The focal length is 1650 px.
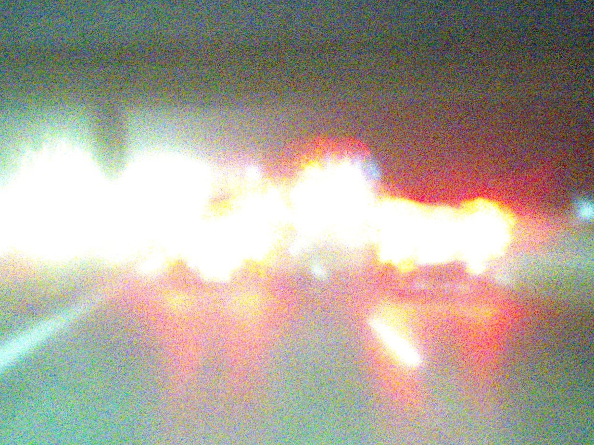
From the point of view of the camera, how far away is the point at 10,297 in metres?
21.5

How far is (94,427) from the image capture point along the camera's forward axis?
1091 centimetres

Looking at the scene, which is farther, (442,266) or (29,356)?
(442,266)

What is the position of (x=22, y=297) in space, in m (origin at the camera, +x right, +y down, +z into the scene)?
(-3.78, 1.03, 22.62)

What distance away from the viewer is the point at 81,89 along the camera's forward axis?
2190 inches

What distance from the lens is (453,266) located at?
25.0 meters

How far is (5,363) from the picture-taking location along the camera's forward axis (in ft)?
49.4

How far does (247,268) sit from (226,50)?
743 cm

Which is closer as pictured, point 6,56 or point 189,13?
point 189,13

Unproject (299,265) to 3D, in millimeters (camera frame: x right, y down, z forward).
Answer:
(40, 729, 27760)

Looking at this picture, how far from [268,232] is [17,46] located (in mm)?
27350

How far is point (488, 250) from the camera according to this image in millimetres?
25133

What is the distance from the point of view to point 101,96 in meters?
55.6

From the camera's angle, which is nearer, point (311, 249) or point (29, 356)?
point (29, 356)

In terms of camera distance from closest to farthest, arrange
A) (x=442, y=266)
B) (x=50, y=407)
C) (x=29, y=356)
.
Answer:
(x=50, y=407)
(x=29, y=356)
(x=442, y=266)

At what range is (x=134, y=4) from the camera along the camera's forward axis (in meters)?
20.7

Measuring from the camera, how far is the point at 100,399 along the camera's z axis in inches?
482

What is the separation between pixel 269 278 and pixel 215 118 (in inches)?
287

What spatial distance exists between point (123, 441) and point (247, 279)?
1745cm

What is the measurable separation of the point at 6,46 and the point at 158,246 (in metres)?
27.0

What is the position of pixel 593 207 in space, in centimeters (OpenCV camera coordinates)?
(1160, -58, 6474)

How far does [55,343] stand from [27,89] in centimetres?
3869

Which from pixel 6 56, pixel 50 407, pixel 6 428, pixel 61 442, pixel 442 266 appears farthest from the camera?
pixel 6 56
